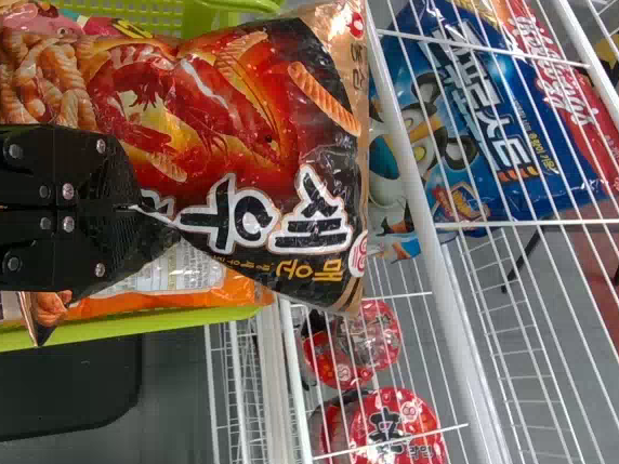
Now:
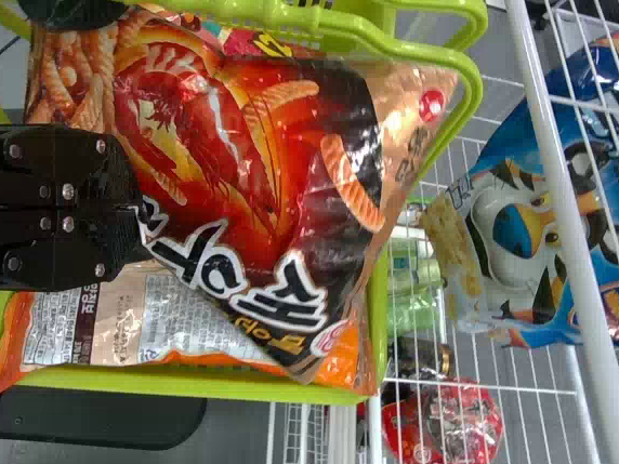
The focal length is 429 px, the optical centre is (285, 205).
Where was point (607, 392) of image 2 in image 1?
[427, 242]
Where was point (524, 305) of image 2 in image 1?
[398, 218]
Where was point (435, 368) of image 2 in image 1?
hidden
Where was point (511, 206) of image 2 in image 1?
[379, 137]
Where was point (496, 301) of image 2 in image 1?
[377, 220]
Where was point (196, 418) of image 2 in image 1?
[132, 388]
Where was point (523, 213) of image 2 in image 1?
[388, 141]
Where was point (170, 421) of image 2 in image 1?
[105, 396]
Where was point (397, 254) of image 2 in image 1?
hidden
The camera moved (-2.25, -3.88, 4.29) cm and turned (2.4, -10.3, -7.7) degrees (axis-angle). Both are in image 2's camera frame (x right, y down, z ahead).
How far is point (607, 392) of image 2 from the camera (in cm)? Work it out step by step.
Same point in image 1: (427, 242)
Lens distortion: small
With the camera's turn undone = (427, 242) rotated by (-2.4, 10.3, 7.7) degrees = (512, 290)
Parallax in y = 290 − 392 = -102 px
Pixels from centre = 290 − 205 = 85 px
Depth = (focal length × move down − pixels from centre × move ahead) / parallax = (429 × (-3.88) − 85 × 4.29) / (-102) = (-1664.52 − 364.65) / (-102) = -2029.17 / (-102) = 19.9 cm
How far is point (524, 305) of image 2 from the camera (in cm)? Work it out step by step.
Same point in image 1: (398, 218)
Lens distortion: small
With the camera's turn undone = (398, 218) rotated by (-2.4, 10.3, 7.7) degrees = (482, 259)
Parallax in y = 259 − 305 = -46 px
Pixels from centre = 259 − 205 = 54 px
Depth = (focal length × move down − pixels from centre × move ahead) / parallax = (429 × (-3.88) − 54 × 4.29) / (-46) = (-1664.52 − 231.66) / (-46) = -1896.18 / (-46) = 41.2 cm
